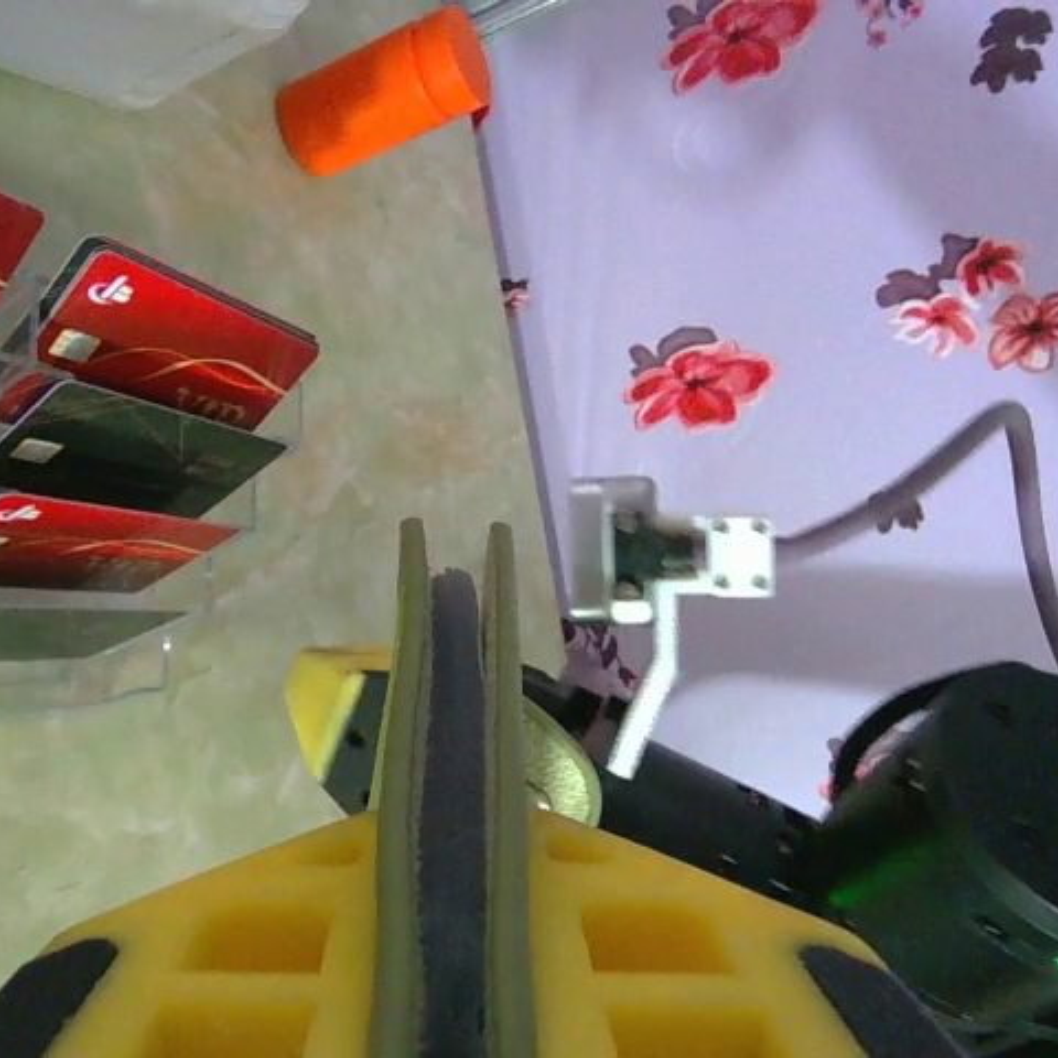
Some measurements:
Now determine: the red card near x=27, y=541 or the plain orange bottle near x=419, y=78, which is farther from the camera? the plain orange bottle
In the real world, how long is the plain orange bottle near x=419, y=78, in centimetres? 11.8cm
The plain orange bottle near x=419, y=78 is how far from the red card near x=27, y=541, in centimetres? 32.7cm
